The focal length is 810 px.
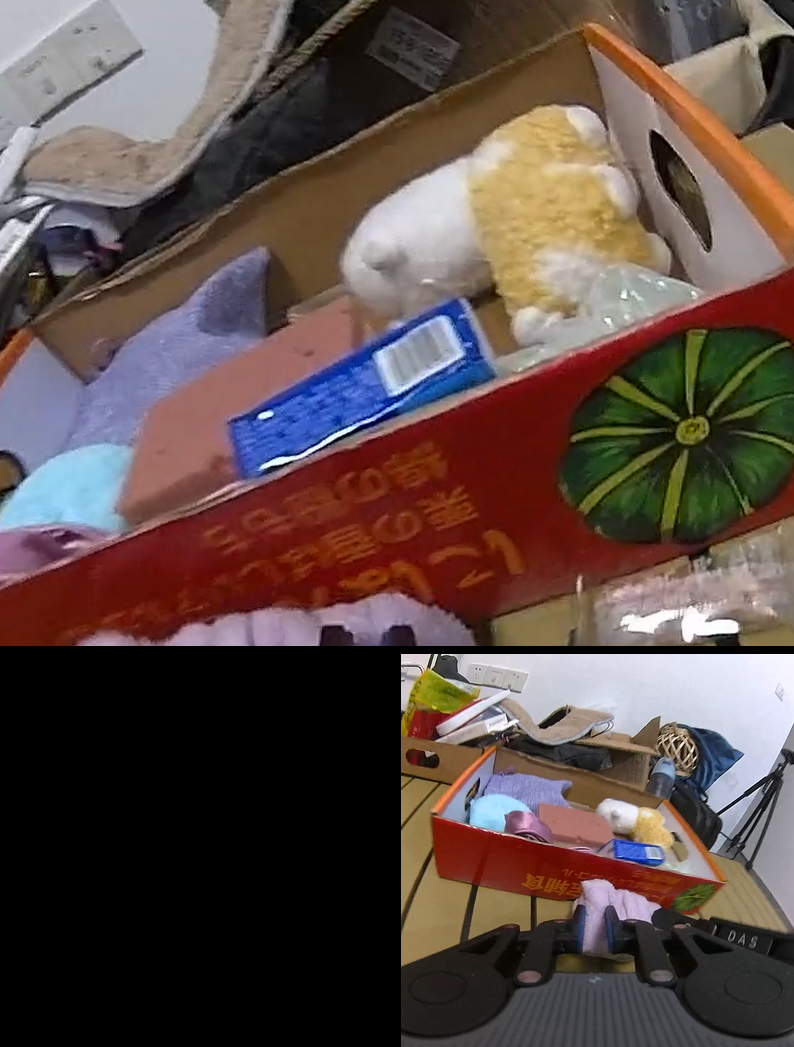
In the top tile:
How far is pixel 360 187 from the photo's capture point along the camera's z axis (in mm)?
375

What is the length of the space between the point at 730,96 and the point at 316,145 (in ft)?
0.725

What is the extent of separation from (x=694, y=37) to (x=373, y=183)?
22.1 centimetres

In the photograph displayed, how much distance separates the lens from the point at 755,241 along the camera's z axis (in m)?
0.177

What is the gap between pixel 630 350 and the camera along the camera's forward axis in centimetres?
14.9

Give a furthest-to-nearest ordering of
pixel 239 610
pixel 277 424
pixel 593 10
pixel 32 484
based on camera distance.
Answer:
pixel 593 10 → pixel 32 484 → pixel 277 424 → pixel 239 610

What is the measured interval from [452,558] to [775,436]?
0.258 ft

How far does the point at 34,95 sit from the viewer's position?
3.064ft

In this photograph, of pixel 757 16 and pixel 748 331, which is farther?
pixel 757 16

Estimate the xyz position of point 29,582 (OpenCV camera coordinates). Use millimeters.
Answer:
(-97, 65, 188)

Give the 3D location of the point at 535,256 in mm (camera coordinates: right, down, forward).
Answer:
(44, -22, 257)

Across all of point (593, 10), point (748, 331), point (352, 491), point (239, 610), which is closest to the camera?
point (748, 331)

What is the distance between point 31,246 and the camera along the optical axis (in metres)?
0.431

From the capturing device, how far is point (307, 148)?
16.83 inches

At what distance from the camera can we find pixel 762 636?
0.155 metres

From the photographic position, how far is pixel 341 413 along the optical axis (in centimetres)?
21.0

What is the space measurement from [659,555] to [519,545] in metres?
0.035

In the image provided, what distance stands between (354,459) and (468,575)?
45 millimetres

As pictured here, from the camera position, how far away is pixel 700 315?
14.5 cm

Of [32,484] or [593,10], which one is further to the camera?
[593,10]

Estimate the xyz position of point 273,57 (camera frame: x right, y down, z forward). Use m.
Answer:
(-0.078, -0.175, 0.502)
